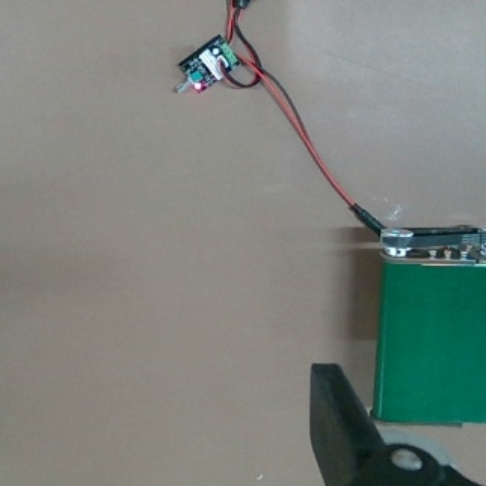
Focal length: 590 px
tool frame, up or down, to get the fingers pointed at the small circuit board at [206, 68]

In the gripper's frame, the vertical direction toward the small circuit board at [206, 68] is up.

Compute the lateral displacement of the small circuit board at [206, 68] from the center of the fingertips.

36 mm right to line up with the small circuit board at [206, 68].

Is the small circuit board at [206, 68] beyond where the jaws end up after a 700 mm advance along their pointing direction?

No.

